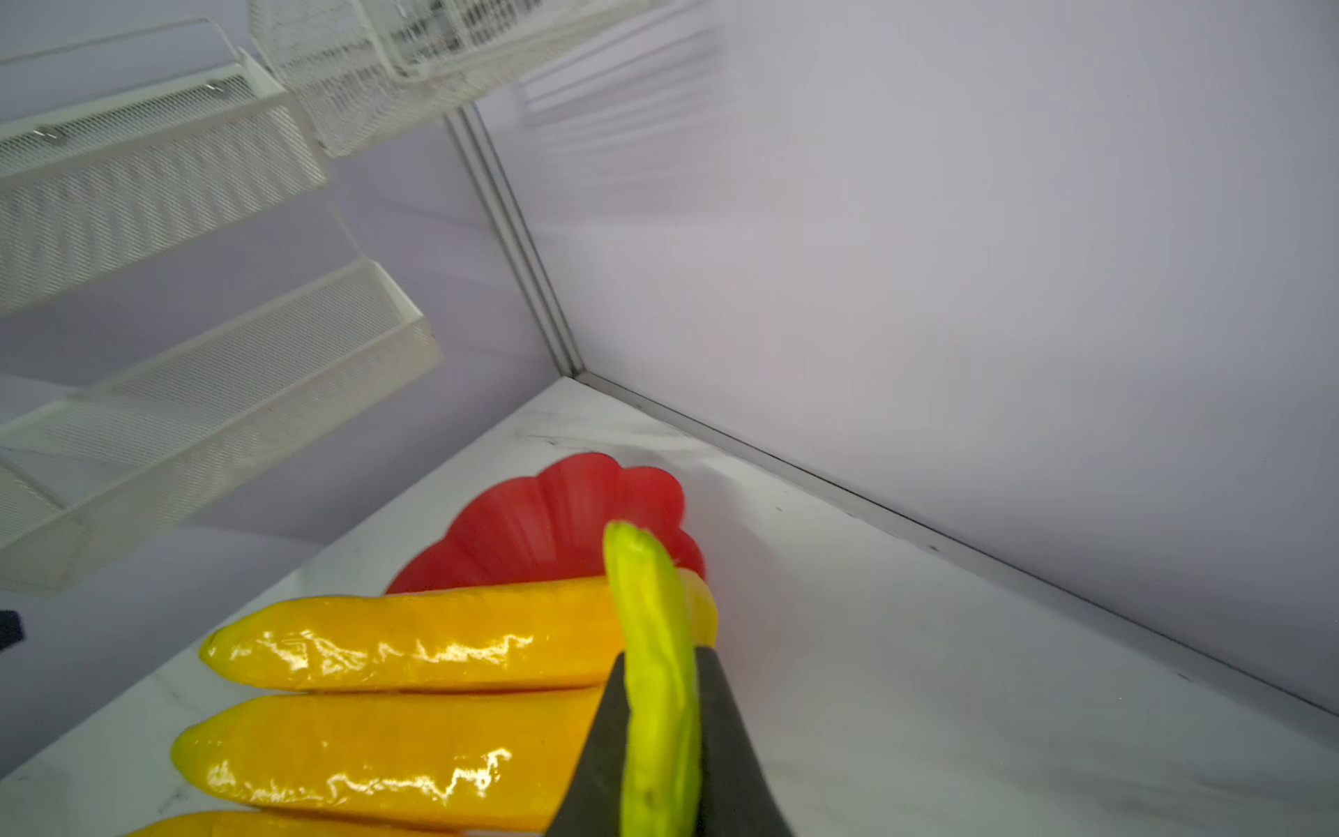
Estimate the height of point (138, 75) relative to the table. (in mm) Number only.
407
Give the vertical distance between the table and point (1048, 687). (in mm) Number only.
0
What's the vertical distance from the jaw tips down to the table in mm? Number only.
204
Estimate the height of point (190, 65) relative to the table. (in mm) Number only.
406
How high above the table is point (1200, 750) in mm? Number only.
0
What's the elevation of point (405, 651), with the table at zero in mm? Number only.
171
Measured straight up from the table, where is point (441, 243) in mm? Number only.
206
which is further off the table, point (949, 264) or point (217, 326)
point (217, 326)
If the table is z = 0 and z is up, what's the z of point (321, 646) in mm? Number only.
178
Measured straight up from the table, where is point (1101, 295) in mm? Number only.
161
